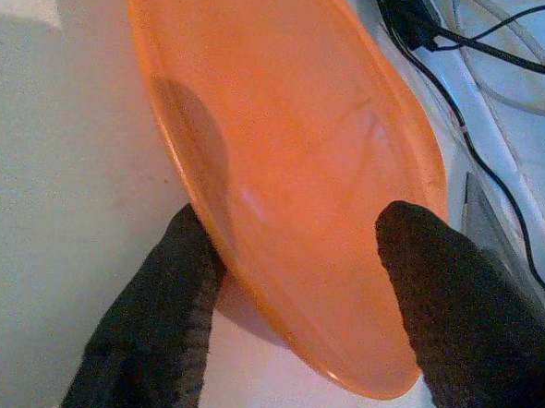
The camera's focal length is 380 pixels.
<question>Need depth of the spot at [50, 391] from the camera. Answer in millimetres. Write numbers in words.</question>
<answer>seventy-four millimetres</answer>
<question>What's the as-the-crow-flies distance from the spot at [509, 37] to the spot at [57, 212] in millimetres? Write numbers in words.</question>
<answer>four hundred seventy-nine millimetres</answer>
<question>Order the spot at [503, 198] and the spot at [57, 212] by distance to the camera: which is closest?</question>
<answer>the spot at [57, 212]</answer>
